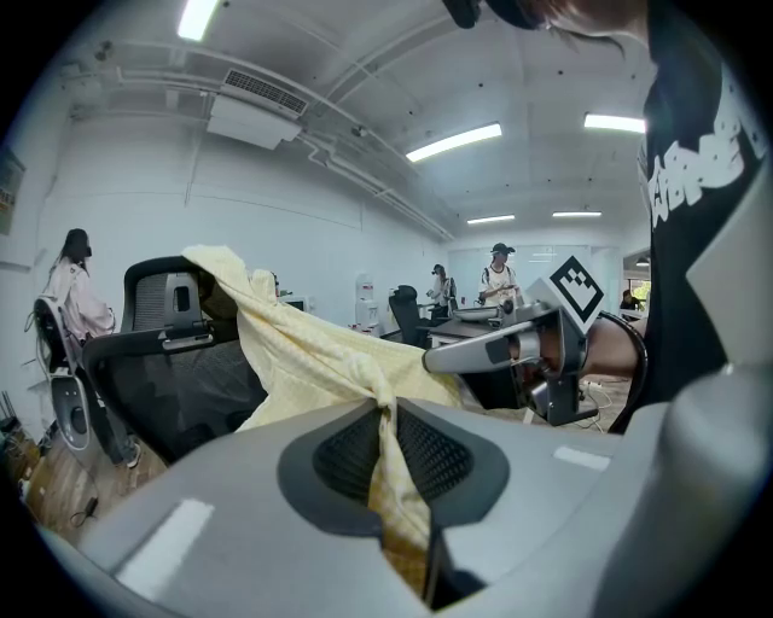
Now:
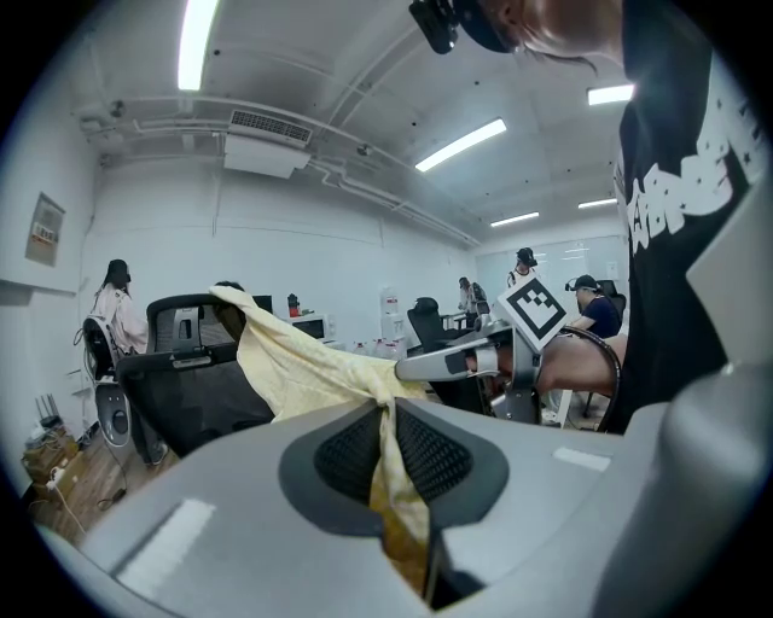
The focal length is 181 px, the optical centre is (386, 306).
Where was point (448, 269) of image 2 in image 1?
[421, 261]
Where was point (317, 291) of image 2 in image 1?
[292, 272]
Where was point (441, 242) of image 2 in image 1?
[418, 233]
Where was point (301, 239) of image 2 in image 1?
[279, 216]
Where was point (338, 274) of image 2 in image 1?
[316, 256]
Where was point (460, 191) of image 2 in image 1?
[443, 185]
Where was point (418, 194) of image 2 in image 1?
[402, 183]
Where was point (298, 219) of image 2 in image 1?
[279, 194]
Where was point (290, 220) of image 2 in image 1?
[270, 194]
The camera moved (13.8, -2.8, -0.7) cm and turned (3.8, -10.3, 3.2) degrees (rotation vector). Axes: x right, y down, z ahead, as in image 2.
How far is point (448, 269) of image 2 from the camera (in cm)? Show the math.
Same point in image 1: (421, 261)
Lens distortion: small
Without the rotation = (421, 261) rotated by (-3.8, 10.3, -3.2) degrees = (453, 269)
Parallax in x = 453 − 448 = 5 px, too small to triangulate
Depth by eye ≈ 494.5 cm
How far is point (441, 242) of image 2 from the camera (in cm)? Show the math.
Same point in image 1: (418, 233)
Lens distortion: small
Without the rotation = (418, 233) rotated by (-3.8, 10.3, -3.2) degrees = (448, 241)
Parallax in x = 448 − 441 = 7 px, too small to triangulate
Depth by eye ≈ 475.8 cm
